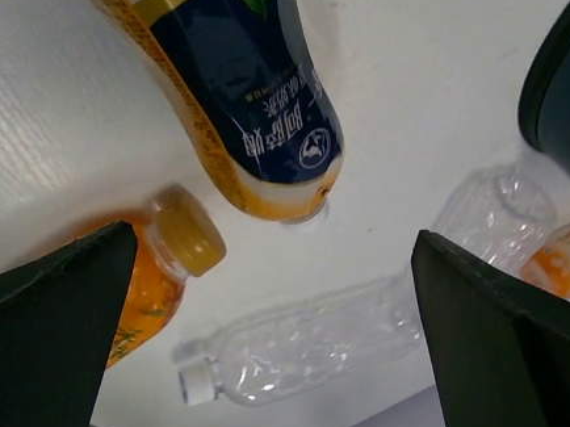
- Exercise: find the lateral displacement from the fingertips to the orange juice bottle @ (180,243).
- Probably 5.0 centimeters left.
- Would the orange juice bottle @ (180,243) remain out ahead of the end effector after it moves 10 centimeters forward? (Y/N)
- N
